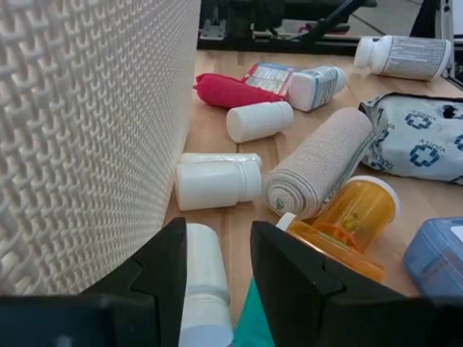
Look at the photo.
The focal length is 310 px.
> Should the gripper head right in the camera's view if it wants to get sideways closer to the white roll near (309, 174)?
yes
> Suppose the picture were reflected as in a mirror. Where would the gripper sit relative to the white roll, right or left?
right
